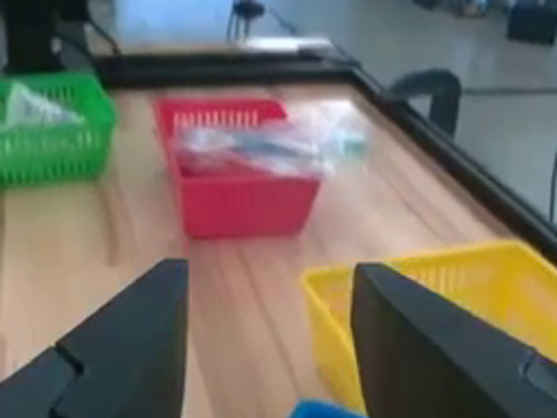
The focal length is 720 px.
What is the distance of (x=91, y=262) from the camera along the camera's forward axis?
0.486 m

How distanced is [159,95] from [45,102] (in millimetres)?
186

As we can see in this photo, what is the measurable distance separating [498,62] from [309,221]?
354.3 centimetres

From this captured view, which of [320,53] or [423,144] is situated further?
[320,53]

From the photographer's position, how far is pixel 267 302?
0.471 m

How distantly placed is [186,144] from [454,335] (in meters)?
0.463

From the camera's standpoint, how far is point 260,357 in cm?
42.4

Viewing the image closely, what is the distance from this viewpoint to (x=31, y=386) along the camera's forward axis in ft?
0.215

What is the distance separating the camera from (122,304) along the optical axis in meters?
0.087

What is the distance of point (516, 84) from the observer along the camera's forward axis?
11.601 ft

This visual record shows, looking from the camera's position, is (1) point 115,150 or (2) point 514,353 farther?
(1) point 115,150

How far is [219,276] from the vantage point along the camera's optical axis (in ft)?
1.606

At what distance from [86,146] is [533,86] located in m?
3.309

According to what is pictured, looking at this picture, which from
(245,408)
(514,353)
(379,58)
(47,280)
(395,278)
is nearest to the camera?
(514,353)

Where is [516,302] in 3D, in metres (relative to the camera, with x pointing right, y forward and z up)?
(0.144, 0.455, -0.057)

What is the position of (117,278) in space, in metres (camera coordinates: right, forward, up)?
(-0.108, 0.474, -0.046)

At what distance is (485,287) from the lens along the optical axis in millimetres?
451

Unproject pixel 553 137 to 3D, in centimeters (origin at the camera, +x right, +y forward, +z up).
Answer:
(111.1, 299.1, 29.6)

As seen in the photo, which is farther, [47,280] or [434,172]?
[434,172]

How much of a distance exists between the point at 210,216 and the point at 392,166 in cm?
22.2

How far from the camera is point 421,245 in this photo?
0.552m

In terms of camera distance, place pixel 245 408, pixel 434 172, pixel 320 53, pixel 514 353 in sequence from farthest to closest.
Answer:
pixel 320 53 → pixel 434 172 → pixel 245 408 → pixel 514 353

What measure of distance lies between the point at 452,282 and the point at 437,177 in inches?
9.09
